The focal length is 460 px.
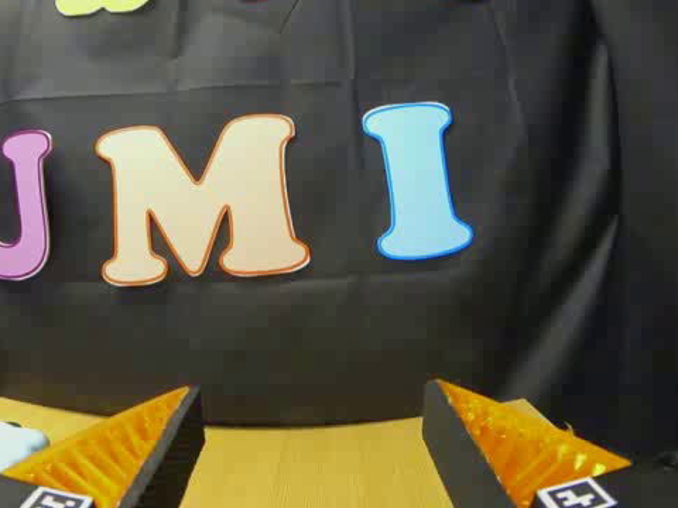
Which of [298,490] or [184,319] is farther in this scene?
[184,319]

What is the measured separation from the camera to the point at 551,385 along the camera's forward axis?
0.845 metres

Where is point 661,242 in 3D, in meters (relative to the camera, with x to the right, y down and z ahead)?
(0.625, -0.001, 0.709)

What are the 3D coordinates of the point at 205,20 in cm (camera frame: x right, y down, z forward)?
(-27.8, -54.8, 78.7)

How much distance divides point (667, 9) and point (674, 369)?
0.789m

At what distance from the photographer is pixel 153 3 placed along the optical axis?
0.771 meters

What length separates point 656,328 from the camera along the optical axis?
2.428ft

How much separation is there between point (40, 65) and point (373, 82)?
0.725 m

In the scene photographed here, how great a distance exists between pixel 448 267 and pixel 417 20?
1.856 ft

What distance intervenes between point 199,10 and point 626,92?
3.025 feet

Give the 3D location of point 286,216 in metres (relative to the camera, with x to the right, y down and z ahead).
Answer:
(-0.092, -0.073, 0.770)

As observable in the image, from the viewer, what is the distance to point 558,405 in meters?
0.857

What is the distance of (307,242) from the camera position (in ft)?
2.536

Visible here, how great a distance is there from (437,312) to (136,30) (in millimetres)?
887

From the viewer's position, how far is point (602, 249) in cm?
81.9

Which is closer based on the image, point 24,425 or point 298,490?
point 298,490

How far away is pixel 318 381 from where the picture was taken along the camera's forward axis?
31.23 inches

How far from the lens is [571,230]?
0.798 metres

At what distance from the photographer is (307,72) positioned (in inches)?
31.20

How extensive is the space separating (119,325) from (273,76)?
612 mm

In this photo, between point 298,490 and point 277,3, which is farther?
point 277,3
